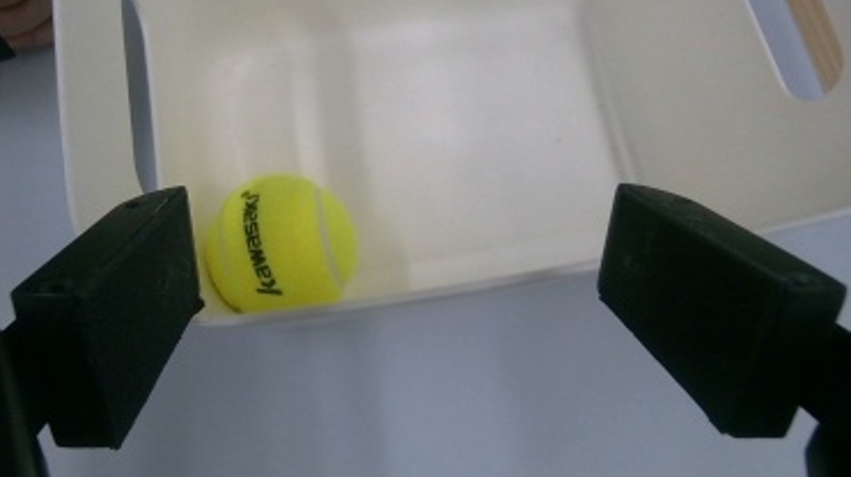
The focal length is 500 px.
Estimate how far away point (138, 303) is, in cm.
7.8
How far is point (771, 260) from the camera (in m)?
0.070
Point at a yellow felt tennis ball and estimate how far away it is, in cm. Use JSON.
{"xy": [280, 244], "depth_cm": 19.2}
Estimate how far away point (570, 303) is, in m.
0.257
